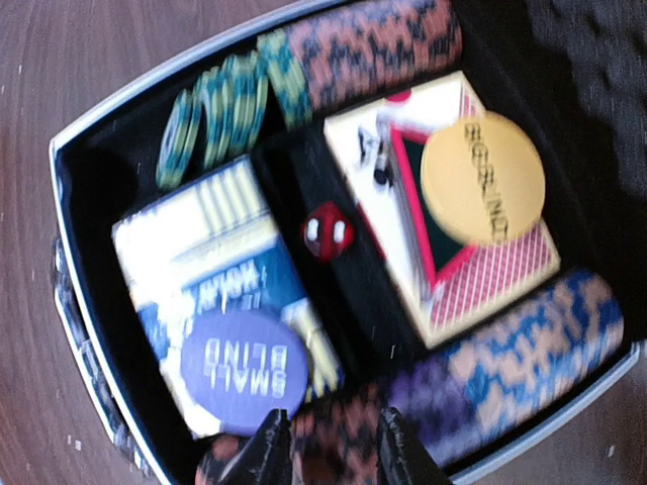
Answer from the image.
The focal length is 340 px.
i need the depth for the spot at pixel (x=447, y=267)
Reply in plain English.

It's 107 millimetres away.

Need depth of the spot at pixel (x=91, y=451) from the camera. Reply in plain English.

I'd estimate 136 millimetres.

Estimate the camera's range to the spot at pixel (x=439, y=238). Reply in plain English.

Around 109 millimetres.

quick check: the spot at pixel (x=182, y=41) or the spot at pixel (x=125, y=336) closer to cam? Reply in plain English.

The spot at pixel (x=125, y=336) is closer to the camera.

